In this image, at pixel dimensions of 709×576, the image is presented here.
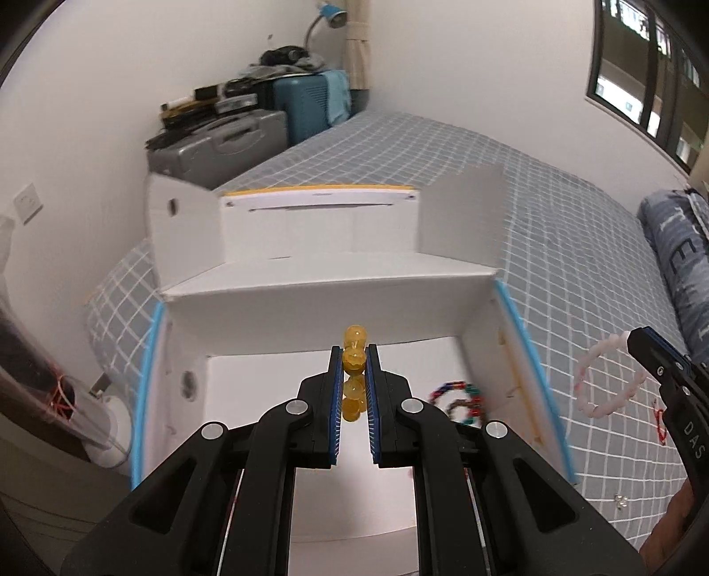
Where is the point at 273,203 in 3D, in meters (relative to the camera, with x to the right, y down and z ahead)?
(-0.130, -0.142, 0.416)

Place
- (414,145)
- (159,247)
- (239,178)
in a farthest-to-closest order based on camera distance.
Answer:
(414,145)
(239,178)
(159,247)

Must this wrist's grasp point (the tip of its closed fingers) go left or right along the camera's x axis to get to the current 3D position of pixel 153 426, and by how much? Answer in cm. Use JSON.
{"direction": "left", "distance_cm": 15.6}

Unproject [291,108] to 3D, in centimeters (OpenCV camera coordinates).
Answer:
(-21.8, -64.7, 79.2)

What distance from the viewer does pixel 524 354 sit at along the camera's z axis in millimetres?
209

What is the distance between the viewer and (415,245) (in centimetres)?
46.9

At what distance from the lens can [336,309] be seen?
10.25 inches

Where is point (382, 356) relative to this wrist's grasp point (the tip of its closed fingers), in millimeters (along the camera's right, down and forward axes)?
(36, 44, 189)

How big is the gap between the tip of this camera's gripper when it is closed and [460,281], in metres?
0.169

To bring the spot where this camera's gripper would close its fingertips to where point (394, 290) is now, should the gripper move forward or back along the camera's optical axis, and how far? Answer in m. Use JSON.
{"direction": "forward", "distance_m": 0.121}

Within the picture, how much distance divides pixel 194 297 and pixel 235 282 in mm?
42

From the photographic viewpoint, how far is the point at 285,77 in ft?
2.425

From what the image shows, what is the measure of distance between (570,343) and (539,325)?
7.3 cm

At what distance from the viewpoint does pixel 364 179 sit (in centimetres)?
67.2

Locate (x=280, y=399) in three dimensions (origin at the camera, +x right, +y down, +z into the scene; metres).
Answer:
(-0.079, 0.119, 0.276)

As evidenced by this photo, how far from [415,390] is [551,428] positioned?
0.162 m

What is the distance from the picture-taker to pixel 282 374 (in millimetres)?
296

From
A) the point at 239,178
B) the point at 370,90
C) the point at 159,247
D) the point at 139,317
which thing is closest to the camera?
the point at 159,247

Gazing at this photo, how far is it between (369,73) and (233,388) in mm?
1291

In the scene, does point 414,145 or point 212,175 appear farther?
point 414,145

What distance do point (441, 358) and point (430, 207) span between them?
0.785 feet

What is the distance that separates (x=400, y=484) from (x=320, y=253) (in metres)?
0.357

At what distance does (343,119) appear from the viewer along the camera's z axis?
3.351 ft

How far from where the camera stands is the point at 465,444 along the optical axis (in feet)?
0.204

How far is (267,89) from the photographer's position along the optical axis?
0.746 metres

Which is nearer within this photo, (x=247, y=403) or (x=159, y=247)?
(x=159, y=247)

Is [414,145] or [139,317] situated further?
[414,145]
